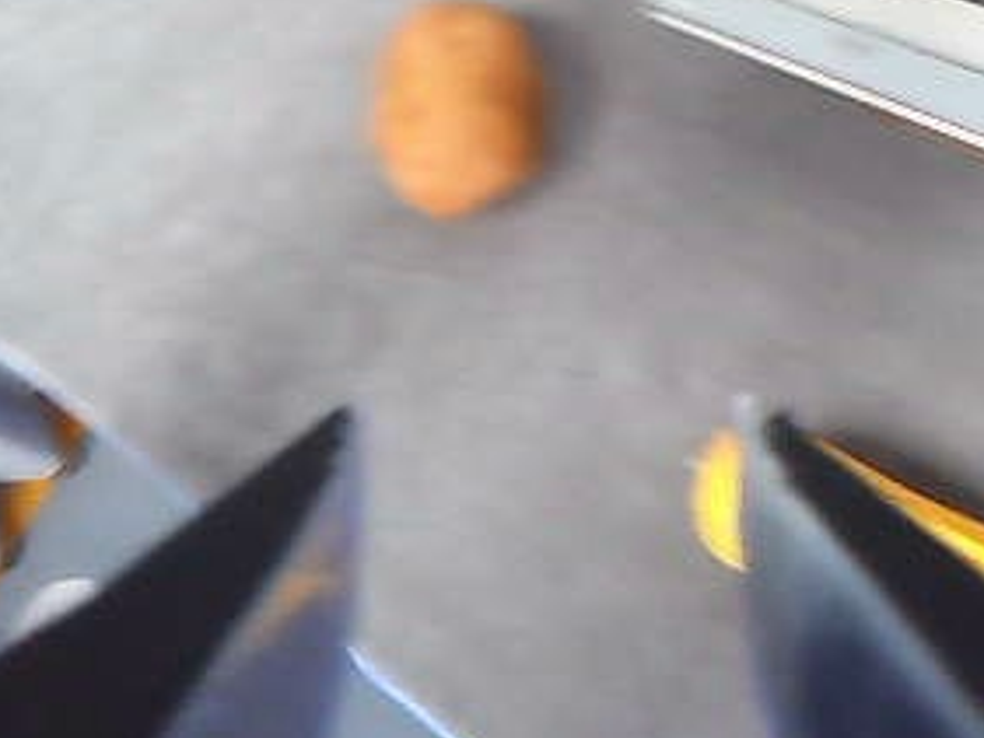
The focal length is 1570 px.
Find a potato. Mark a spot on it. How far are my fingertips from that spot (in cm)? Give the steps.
Where the fingertips would meet: at (569, 443), depth ~ 13.4 cm
Potato: at (460, 106), depth ~ 56.6 cm
Forward = object depth - fingertip depth = 56.6 - 13.4 = 43.2 cm
Right of the fingertips ~ -4.0 cm
Down from the fingertips ~ -3.7 cm
Straight-line distance = sqrt(forward**2 + right**2 + down**2) = sqrt(43.2**2 + (-4.0)**2 + (-3.7)**2) = 43.5 cm
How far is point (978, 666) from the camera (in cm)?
8.9
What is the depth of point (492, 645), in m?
0.521
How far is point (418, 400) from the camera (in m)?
0.583
